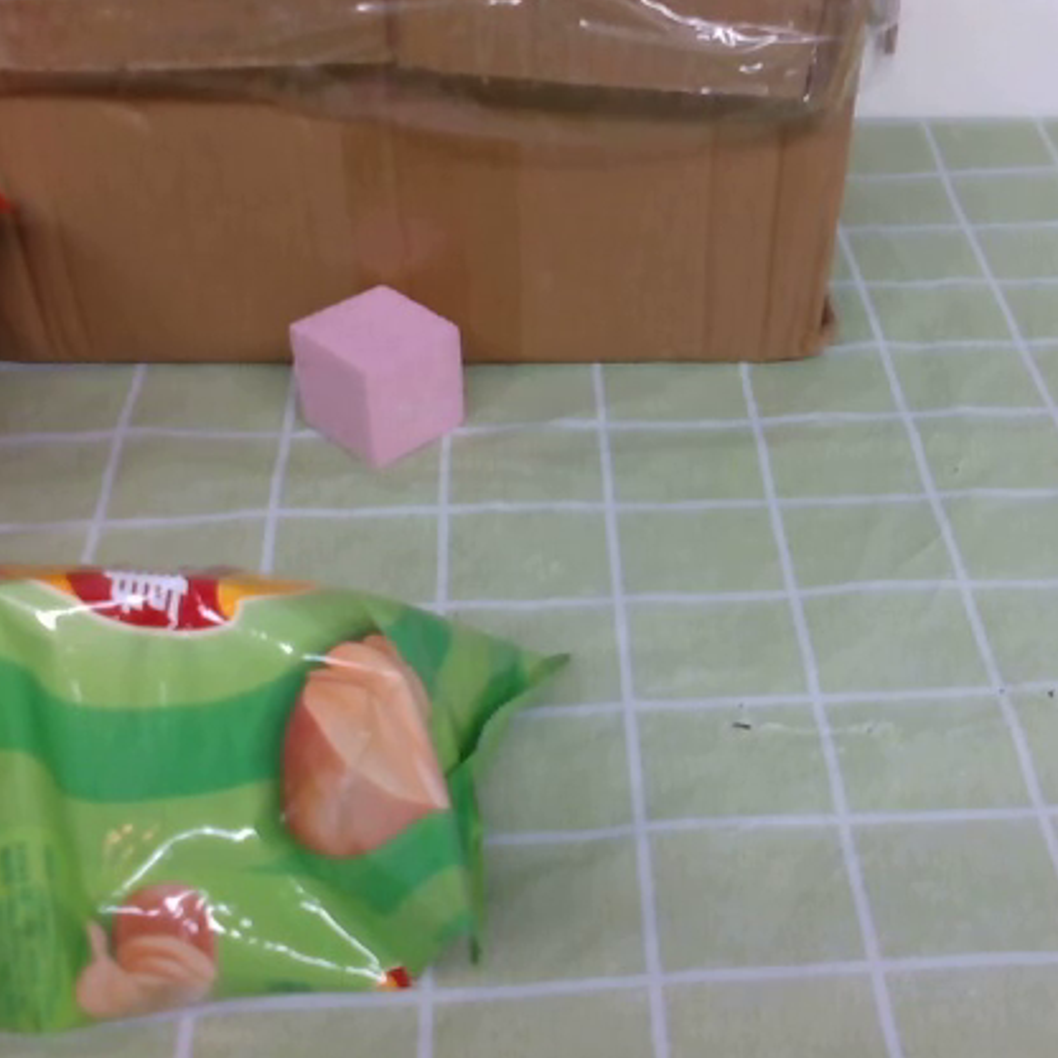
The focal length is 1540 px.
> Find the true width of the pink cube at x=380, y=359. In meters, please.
About 0.053 m, judging by the image.
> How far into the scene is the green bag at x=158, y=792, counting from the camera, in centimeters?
The depth is 30.1 cm.
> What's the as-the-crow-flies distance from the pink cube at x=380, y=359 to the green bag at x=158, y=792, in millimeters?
They're about 184 mm apart.
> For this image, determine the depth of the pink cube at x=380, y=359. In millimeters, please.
The pink cube at x=380, y=359 sits about 453 mm away.
